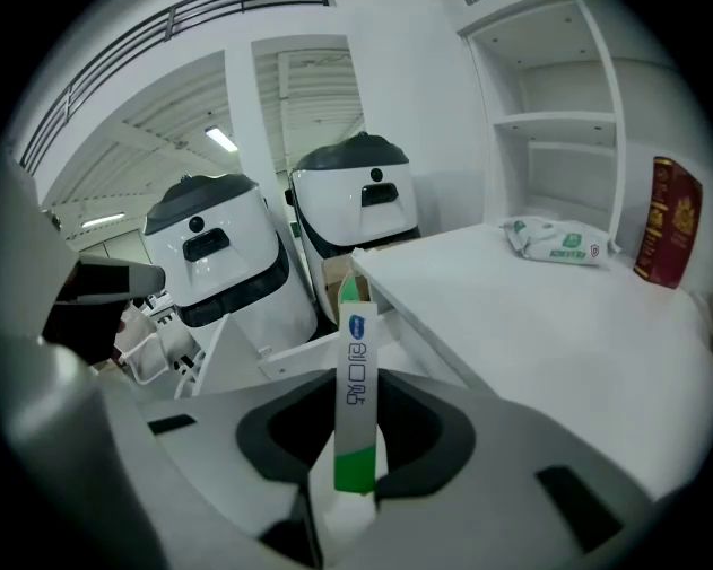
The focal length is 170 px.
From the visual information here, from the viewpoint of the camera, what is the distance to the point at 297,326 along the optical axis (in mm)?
800

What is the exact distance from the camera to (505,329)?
115 mm

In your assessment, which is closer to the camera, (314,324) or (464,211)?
(464,211)

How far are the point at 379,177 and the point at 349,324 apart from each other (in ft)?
2.20

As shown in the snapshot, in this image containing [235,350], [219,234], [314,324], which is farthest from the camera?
[314,324]

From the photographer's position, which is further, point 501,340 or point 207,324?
point 207,324

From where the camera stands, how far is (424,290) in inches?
7.23

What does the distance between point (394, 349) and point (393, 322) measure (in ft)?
0.21

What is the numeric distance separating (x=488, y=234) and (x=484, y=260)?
0.473 ft

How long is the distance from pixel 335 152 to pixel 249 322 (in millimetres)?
747

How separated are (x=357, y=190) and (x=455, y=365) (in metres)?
0.64

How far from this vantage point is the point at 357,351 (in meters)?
0.10

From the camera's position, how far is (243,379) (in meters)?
0.22

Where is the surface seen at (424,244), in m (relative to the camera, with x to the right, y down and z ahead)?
(0.126, -0.076, 0.301)

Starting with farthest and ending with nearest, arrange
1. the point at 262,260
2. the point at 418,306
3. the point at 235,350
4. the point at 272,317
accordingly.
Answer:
the point at 272,317
the point at 262,260
the point at 235,350
the point at 418,306

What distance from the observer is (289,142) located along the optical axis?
337.3 centimetres

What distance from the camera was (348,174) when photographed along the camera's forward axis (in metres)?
0.56

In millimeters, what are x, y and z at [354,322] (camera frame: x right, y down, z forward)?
(-1, 23, 105)

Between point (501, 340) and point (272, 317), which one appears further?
point (272, 317)

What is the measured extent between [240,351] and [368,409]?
24.9cm

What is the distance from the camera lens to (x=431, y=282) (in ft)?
0.64

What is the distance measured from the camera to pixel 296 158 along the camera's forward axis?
14.297 ft

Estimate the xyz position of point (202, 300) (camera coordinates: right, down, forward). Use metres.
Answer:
(-0.582, 0.060, 0.521)
